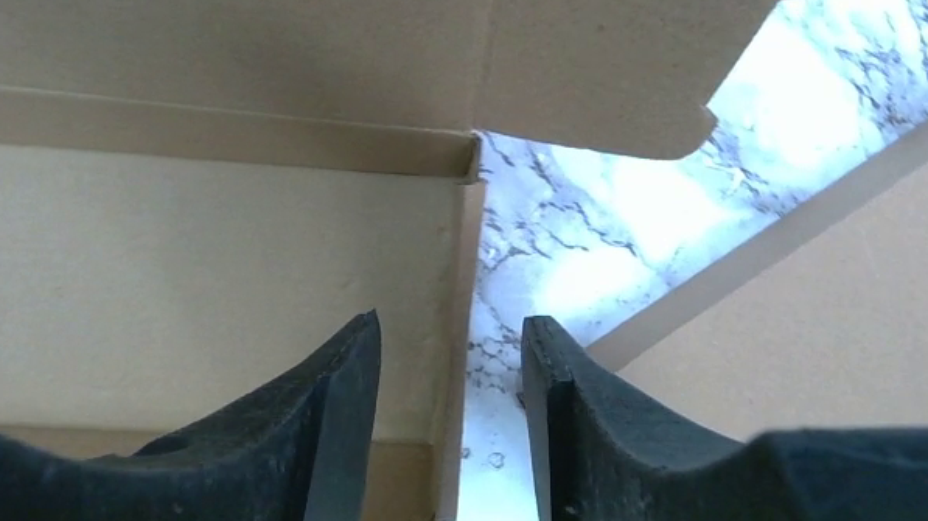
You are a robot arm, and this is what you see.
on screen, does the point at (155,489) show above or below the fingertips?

Below.

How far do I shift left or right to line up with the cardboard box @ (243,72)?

1.8 inches left.

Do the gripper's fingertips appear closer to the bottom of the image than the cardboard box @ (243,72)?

Yes.

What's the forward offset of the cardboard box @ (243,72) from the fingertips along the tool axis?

Approx. 1.4 inches.

